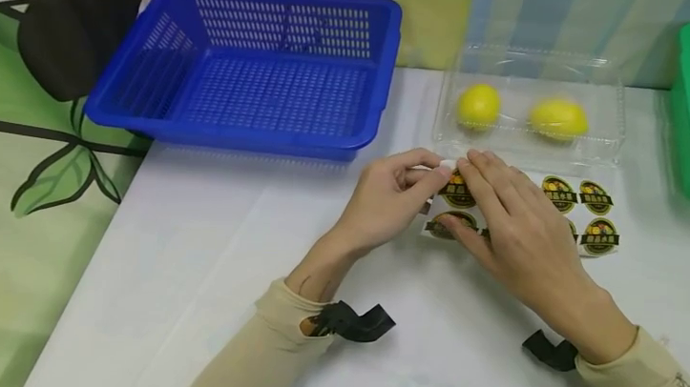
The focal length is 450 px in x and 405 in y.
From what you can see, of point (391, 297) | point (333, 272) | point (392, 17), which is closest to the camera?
point (333, 272)

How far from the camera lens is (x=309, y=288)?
0.392 metres

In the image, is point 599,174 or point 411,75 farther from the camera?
point 411,75

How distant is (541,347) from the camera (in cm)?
42.4

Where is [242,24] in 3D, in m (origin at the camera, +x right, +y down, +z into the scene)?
(-0.151, -0.279, 0.674)

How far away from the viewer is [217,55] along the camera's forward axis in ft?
2.328

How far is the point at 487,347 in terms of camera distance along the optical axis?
1.513 ft

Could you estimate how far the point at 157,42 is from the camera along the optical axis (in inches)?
24.72

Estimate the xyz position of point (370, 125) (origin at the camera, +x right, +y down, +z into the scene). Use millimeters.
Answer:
(29, -83, 489)

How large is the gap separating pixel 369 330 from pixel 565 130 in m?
0.373

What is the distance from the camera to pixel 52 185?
528 mm

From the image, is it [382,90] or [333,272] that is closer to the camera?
[333,272]

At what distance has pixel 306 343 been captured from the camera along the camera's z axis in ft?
1.312

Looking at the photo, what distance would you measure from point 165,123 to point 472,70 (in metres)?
0.437

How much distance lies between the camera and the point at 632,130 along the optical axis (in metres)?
0.563

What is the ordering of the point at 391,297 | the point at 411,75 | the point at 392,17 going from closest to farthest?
the point at 391,297 → the point at 392,17 → the point at 411,75

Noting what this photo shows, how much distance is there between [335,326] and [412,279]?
0.134m

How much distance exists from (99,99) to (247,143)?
17.6 centimetres

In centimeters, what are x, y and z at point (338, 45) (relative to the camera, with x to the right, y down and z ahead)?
(-0.9, -24.5, 66.1)

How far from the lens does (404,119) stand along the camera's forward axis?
615 millimetres

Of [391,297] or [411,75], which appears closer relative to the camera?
[391,297]

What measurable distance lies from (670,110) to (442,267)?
407 mm

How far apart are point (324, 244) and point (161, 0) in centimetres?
47.3
